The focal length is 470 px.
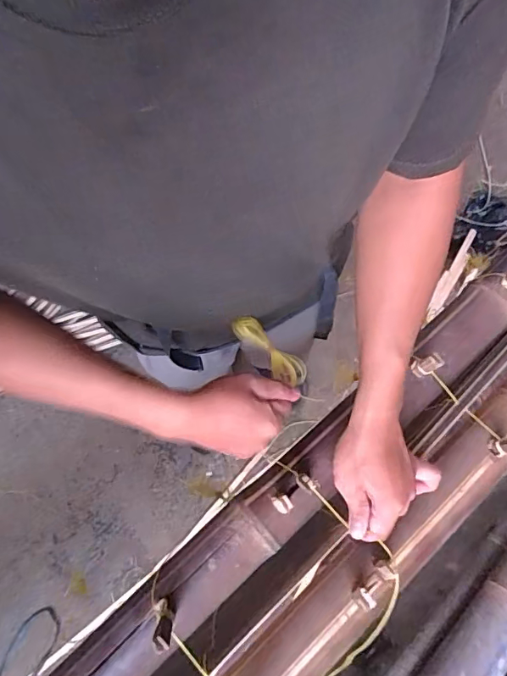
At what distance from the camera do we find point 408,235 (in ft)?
1.396

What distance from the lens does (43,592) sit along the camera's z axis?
130.0cm

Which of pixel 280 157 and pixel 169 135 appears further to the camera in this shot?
pixel 280 157

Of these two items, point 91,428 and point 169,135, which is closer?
point 169,135

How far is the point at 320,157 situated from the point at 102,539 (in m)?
1.352

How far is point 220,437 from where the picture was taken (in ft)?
1.554

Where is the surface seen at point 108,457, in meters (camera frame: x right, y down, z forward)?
(-0.439, 0.364, 1.442)

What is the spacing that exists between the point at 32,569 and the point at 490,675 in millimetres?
1139

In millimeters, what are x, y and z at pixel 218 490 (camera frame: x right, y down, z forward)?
(-105, 454, 1417)

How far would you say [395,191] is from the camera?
421 millimetres

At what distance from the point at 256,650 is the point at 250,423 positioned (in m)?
0.228

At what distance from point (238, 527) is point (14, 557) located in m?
1.125

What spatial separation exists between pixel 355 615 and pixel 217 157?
456 millimetres

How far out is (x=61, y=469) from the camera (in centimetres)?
141.5

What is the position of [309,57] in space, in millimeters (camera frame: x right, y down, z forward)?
(27, -136, 229)

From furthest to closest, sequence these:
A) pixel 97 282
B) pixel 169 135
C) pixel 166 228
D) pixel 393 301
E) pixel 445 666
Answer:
pixel 445 666 > pixel 393 301 > pixel 97 282 > pixel 166 228 > pixel 169 135

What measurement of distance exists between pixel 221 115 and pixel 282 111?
0.034m

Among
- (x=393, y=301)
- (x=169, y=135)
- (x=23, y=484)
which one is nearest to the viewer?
(x=169, y=135)

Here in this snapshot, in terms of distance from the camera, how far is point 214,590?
49.3cm

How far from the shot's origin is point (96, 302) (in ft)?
1.381

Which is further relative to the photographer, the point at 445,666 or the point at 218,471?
the point at 218,471

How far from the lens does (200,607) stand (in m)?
0.489

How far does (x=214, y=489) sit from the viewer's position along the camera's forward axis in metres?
1.422
